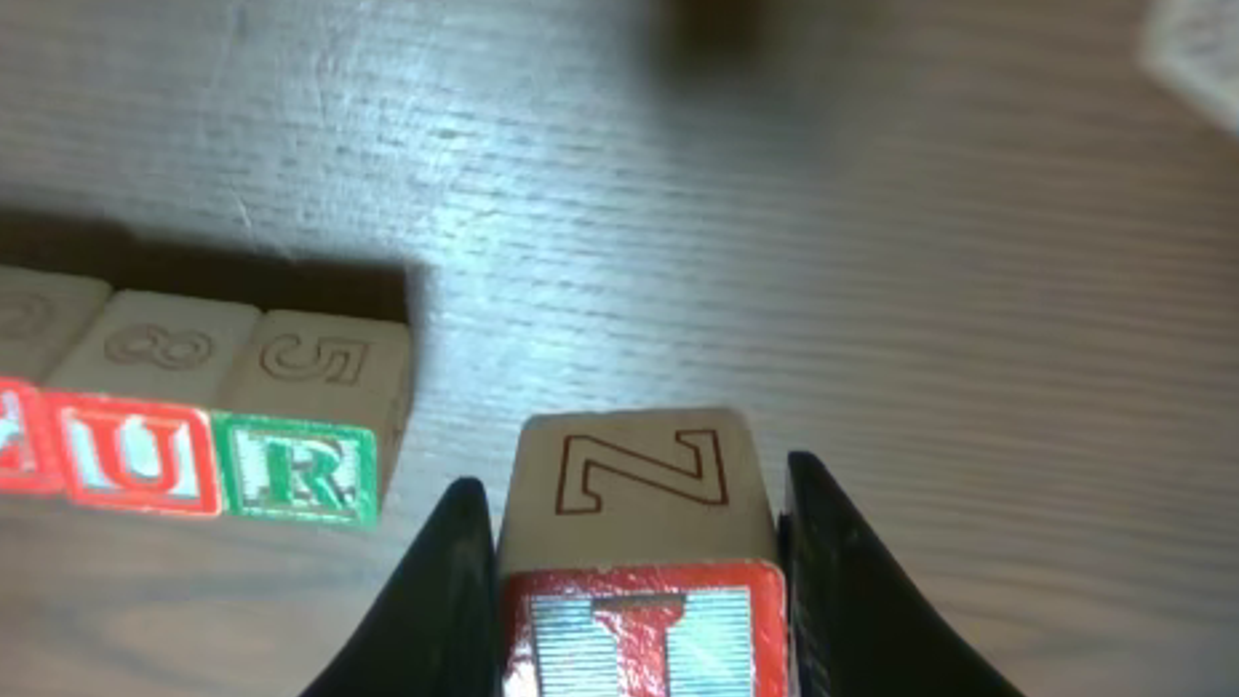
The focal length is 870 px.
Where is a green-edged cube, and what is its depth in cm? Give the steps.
Position in the image: (300, 466)
Opposite edges: (220, 463), (377, 479)
Apparent size = √((377 − 220)² + (479 − 463)²) = 158 px
Real size ≈ 2.9 cm
Distance = focal length × real size / apparent size = 870 × 2.9 / 158 = 16.0 cm
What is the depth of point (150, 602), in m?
0.234
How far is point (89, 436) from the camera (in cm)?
15.8
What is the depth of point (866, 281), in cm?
17.3
